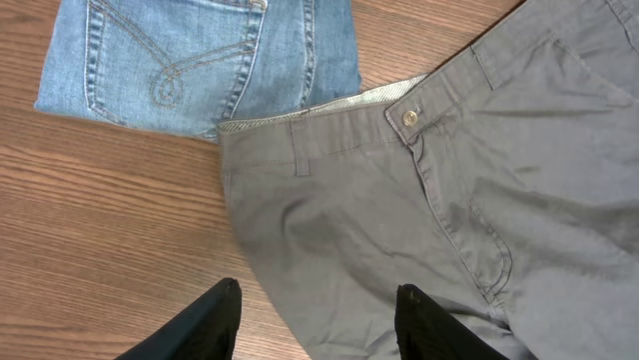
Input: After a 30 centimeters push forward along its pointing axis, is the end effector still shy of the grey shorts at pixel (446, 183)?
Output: No
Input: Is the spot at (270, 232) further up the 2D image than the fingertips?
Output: Yes
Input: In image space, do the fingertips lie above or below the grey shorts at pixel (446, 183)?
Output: Below
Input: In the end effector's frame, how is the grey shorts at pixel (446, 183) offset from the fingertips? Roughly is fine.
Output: Right by 13 centimeters, down by 7 centimeters, forward by 22 centimeters
